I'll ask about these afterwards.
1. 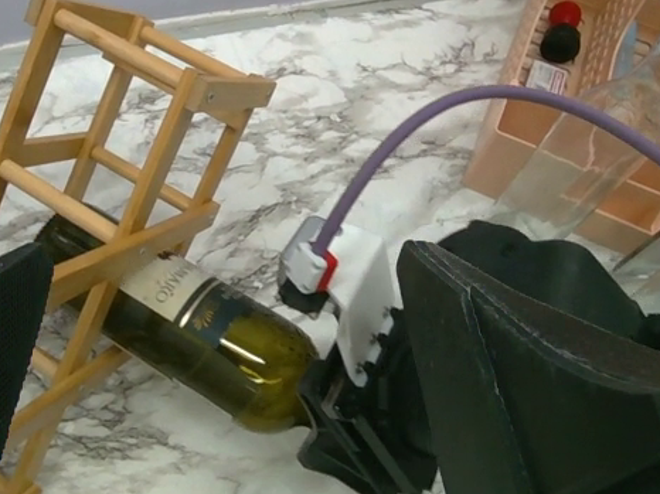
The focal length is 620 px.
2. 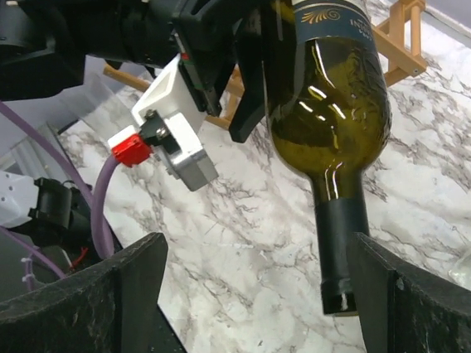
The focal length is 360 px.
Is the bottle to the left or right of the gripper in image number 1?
Left

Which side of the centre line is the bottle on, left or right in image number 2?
Right

